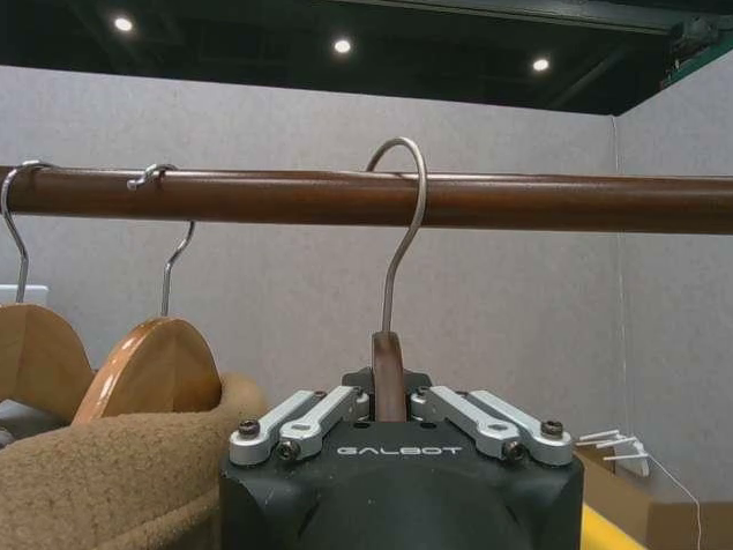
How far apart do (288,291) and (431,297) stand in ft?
0.967

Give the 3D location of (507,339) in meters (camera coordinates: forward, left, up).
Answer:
(0.961, -0.298, -0.136)

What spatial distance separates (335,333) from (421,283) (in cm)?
20.6

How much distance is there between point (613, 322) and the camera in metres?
0.988

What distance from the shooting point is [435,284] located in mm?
948

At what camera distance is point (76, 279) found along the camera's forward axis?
0.861 m

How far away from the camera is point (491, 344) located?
95.6 cm

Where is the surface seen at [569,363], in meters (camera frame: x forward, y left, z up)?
(0.972, -0.435, -0.190)

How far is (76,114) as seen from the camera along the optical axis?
34.38 inches

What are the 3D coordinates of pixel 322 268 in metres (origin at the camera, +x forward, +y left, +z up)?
(0.925, 0.089, 0.013)

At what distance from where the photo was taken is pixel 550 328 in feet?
3.188

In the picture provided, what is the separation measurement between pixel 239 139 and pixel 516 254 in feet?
2.037

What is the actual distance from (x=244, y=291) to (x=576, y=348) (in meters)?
0.711

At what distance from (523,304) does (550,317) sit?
0.214 feet

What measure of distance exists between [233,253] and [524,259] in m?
0.605

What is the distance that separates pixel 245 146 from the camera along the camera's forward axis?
35.88 inches

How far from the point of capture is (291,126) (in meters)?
0.925

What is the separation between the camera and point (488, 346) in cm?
95.5
